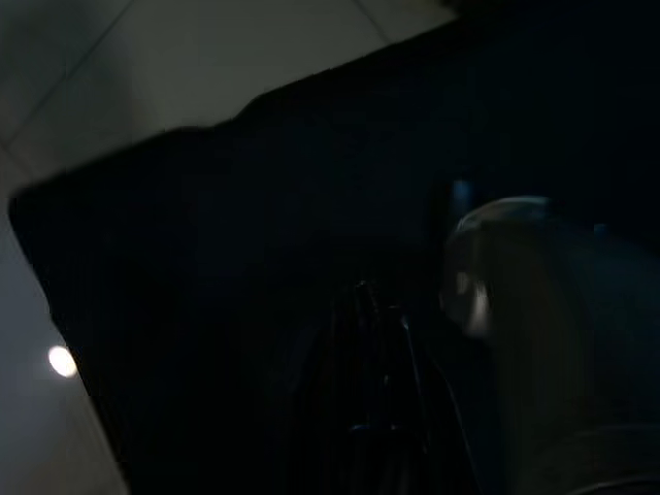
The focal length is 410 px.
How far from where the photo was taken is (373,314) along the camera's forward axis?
0.292ft

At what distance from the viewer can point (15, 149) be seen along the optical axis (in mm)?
654

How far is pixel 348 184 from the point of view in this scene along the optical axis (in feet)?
1.729

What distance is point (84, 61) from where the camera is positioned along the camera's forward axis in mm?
644

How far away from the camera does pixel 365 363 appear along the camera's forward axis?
79 mm

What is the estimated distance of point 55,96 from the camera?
649 millimetres

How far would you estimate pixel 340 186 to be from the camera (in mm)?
529

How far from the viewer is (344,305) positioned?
0.095 meters

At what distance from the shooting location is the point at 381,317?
87 mm
